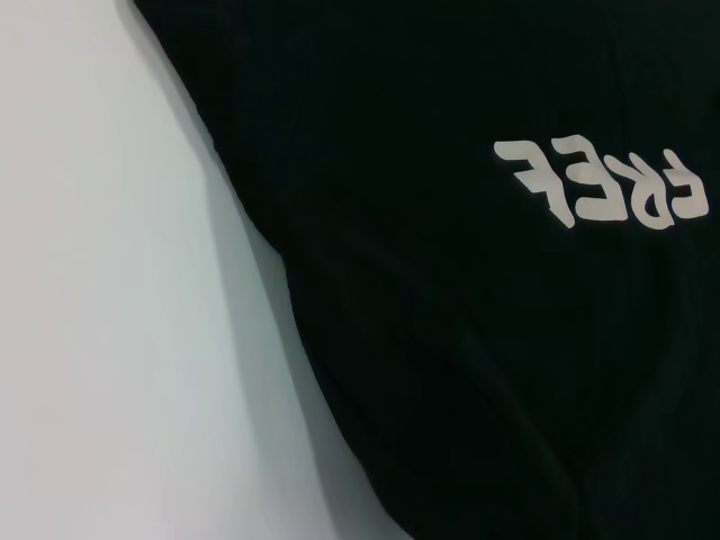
Does the shirt at (471, 338) appear deeper in the image than the point at (678, 62)? True or false?
false

10 inches: is the point at (648, 52) farther than that from the camera? True or false?
true

Which one is more in the foreground, the point at (431, 244) or the point at (97, 324)?
The nearer one is the point at (97, 324).

